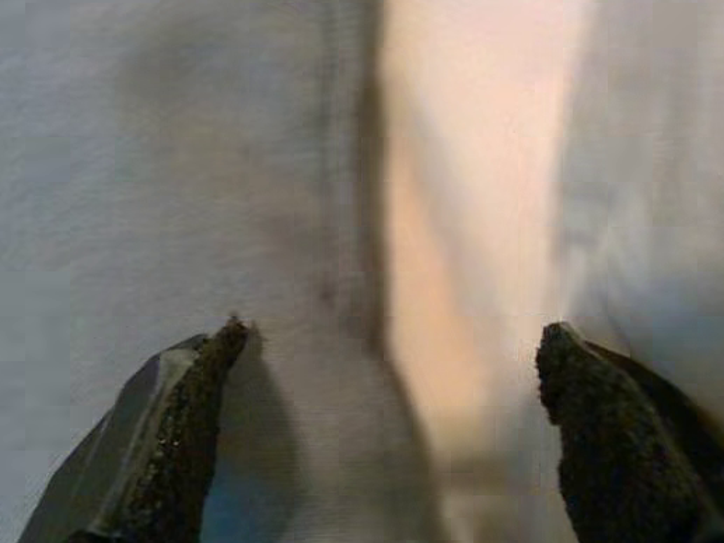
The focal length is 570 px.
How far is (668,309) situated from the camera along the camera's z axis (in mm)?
93

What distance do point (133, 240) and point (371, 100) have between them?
0.092 meters

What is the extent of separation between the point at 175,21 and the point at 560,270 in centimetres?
11.2

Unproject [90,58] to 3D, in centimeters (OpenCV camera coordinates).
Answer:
(-6.5, -5.1, 13.6)

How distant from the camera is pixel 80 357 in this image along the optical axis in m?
0.119

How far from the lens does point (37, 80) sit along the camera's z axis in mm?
136

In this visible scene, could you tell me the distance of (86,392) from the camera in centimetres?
11.7

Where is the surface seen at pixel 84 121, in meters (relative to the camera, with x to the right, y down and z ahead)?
(-0.065, -0.035, 0.132)

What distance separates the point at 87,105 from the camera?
13.3 centimetres

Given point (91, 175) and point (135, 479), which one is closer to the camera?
point (135, 479)

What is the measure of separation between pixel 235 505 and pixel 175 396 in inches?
1.46

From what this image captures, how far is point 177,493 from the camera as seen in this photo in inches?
3.08

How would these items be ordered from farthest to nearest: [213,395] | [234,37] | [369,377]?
[234,37]
[369,377]
[213,395]

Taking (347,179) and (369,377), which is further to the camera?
(347,179)

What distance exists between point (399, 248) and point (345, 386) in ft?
0.190

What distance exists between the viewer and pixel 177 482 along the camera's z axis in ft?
0.257

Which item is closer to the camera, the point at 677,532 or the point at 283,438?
the point at 677,532

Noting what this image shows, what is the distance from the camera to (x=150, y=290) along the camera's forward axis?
4.75 inches

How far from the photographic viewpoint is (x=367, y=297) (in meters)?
0.154

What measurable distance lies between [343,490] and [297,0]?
13.5 cm

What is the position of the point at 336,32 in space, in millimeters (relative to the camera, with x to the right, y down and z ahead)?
(-8, -73, 177)

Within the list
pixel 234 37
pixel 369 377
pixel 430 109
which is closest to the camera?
pixel 369 377
